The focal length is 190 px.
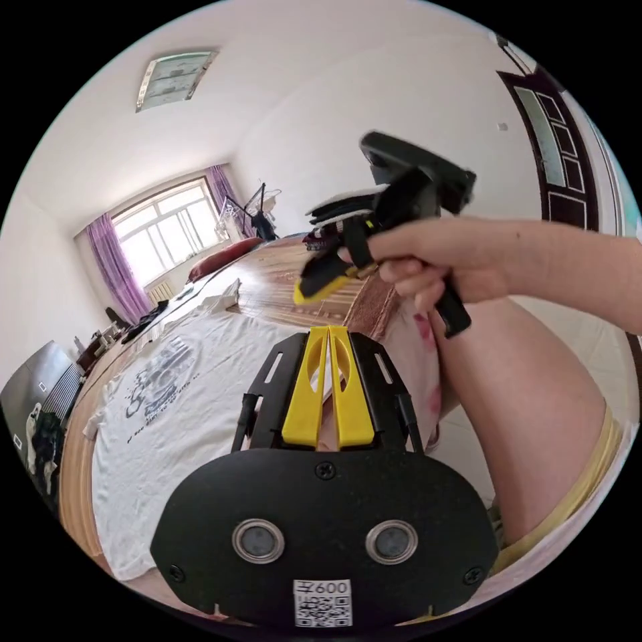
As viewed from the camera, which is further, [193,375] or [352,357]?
[193,375]

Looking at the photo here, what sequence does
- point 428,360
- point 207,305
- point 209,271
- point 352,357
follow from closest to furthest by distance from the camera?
point 352,357 < point 428,360 < point 207,305 < point 209,271

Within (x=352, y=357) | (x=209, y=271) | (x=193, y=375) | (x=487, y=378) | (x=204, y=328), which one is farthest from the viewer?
(x=209, y=271)

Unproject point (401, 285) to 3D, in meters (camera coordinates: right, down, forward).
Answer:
(0.060, -0.032, 0.138)

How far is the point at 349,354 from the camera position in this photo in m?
0.100

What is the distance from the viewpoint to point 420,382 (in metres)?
0.236

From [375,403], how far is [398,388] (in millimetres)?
15

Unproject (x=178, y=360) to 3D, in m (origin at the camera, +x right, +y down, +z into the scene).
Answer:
(-0.389, 0.089, 0.414)

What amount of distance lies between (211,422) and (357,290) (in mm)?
321

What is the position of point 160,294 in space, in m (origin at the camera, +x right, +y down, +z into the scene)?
(-3.223, -0.633, 2.871)

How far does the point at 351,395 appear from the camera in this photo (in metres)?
0.078

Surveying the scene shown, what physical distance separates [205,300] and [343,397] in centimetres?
84.0

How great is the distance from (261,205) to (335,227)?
266.9 cm

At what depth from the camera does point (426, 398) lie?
236 mm

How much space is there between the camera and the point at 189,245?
3193mm

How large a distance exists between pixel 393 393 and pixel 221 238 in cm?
448.5

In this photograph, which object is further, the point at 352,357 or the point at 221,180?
the point at 221,180

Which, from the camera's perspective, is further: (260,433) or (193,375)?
(193,375)

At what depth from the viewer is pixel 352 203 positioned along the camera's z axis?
54.0 cm

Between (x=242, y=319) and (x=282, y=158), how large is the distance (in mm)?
3373

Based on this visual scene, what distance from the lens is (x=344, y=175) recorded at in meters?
2.124

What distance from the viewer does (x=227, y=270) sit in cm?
104.3

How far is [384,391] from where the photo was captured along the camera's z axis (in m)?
0.079
